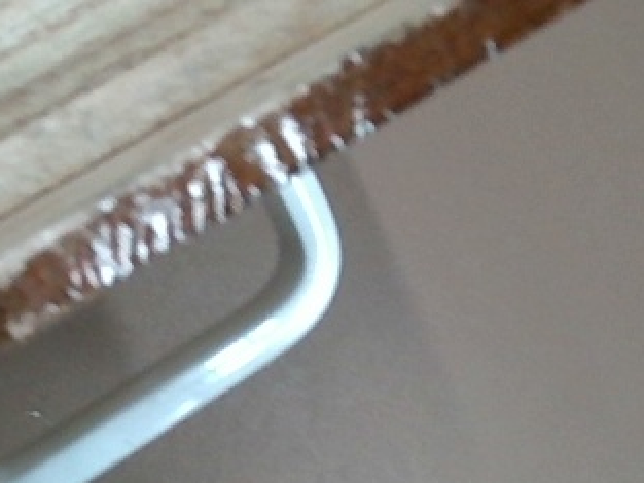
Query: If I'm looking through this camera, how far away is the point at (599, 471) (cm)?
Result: 34.9cm
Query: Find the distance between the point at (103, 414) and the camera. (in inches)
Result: 5.2in
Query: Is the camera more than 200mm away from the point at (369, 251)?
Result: yes
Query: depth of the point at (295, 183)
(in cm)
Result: 14.5cm
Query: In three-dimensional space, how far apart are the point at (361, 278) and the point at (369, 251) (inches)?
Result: 0.4in
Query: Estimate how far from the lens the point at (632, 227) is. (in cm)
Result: 34.8cm
